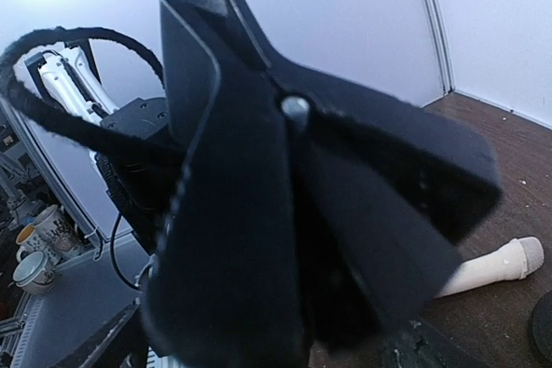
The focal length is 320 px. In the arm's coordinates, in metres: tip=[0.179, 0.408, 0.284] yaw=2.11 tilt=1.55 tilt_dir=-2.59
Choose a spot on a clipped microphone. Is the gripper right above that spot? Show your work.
Clipped microphone: at (519, 257)
Spot straight below the gripper: below the picture
Offset right in the picture ≈ 0.225 m
Offset up in the picture ≈ 0.124 m
Picture right, in the arm's axes = (cos(yaw), sin(yaw)) = (cos(2.11), sin(2.11)) = (-0.513, 0.858)
Picture up, in the arm's axes = (-sin(yaw), cos(yaw)) = (-0.858, -0.513)
Move = offset right · picture right + offset up · picture up = 0.225 · (-0.513, 0.858) + 0.124 · (-0.858, -0.513) = (-0.222, 0.129) m
Goal = tip + move = (0.179, 0.408) + (-0.222, 0.129) = (-0.043, 0.537) m
Distance to move = √((-0.222)² + 0.129²) = 0.257 m
Lined up (within 0.02 m)? 0.257 ≥ 0.02, so no
